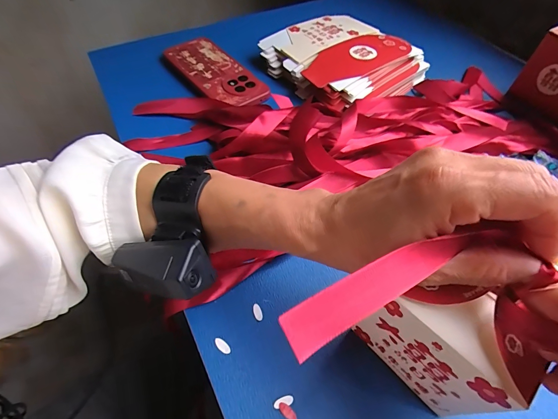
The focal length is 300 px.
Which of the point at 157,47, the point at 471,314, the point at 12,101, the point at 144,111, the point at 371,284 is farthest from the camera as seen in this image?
the point at 12,101

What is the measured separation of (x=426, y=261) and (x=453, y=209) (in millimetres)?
28

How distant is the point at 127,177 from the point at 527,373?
261mm

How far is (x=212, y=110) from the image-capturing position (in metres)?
0.359

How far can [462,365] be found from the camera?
15.6cm

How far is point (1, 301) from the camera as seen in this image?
0.216 m

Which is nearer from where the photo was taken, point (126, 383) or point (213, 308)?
point (213, 308)

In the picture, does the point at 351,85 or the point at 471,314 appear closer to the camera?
the point at 471,314

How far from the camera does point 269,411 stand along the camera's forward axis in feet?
0.650

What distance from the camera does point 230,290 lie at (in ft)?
0.808

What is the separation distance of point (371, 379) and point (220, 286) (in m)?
0.130

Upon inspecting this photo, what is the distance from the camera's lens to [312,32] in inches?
17.33

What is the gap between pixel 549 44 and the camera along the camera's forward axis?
1.232 ft

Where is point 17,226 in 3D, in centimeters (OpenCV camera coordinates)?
(-16.4, 1.1, 19.2)

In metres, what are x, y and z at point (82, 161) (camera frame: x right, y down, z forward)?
(-0.146, -0.035, 0.226)

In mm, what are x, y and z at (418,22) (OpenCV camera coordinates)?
(272, -364, 595)

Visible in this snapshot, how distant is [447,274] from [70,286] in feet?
0.877

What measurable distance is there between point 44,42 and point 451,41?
0.845 metres

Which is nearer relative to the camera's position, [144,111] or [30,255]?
[30,255]

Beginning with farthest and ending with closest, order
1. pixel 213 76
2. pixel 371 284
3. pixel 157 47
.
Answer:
pixel 157 47 → pixel 213 76 → pixel 371 284

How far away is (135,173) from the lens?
0.731ft

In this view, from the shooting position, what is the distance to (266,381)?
21.0 centimetres

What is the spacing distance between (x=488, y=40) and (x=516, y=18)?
1.84 inches
